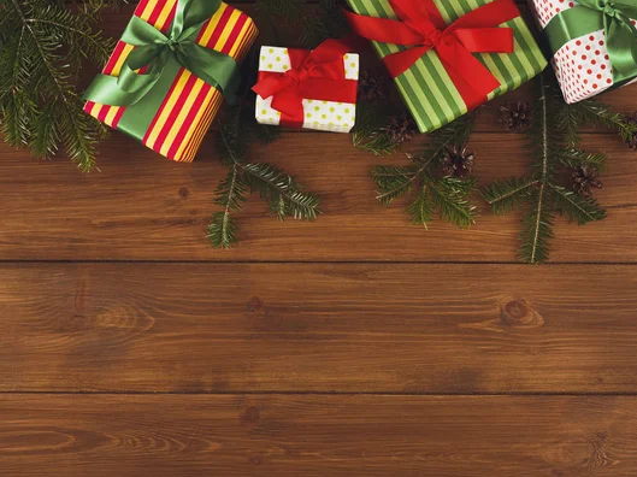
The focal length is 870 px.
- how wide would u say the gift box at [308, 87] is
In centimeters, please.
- 8.6 centimeters.
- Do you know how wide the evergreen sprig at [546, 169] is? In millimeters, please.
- 103 millimeters.
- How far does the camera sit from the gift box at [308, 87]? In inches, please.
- 28.8 inches.
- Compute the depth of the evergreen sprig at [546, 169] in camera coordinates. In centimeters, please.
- 78.1 centimeters.
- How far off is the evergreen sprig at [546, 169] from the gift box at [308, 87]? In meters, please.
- 0.226 meters.
